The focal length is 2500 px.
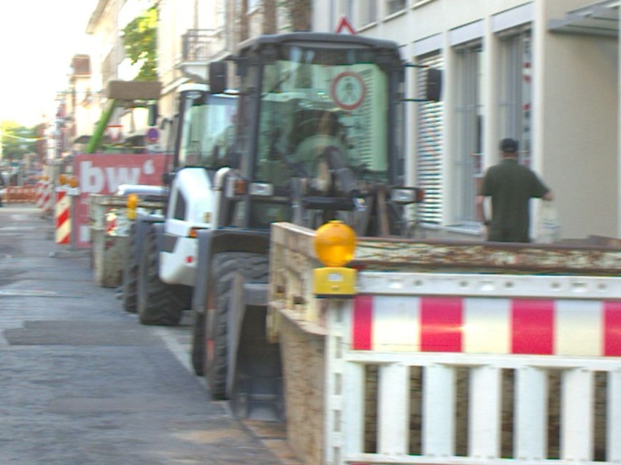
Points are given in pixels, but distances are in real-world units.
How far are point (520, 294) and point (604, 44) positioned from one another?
1713 centimetres

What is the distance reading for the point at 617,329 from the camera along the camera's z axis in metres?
11.0

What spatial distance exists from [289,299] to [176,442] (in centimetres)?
198

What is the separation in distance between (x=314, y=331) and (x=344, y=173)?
4382 millimetres

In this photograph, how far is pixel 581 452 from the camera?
1218 cm

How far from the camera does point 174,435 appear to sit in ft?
46.9

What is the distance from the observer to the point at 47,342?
2189 centimetres

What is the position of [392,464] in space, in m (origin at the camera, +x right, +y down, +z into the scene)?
(0.36, 1.01, 11.05)

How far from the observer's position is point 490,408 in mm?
11958

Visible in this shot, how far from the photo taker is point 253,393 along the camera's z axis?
622 inches

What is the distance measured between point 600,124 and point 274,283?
1304 cm

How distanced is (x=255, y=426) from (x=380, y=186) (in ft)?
8.77

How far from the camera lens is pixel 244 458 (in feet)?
43.0

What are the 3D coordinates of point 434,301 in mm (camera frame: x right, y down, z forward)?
(545, 303, 11098)

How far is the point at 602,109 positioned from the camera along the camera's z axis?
2787 cm

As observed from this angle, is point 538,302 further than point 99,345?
No

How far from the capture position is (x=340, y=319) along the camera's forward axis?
1213 centimetres

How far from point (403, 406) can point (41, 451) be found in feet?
8.09

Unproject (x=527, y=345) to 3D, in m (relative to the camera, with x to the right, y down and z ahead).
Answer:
(0.95, 0.49, 11.01)

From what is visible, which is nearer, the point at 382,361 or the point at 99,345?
the point at 382,361
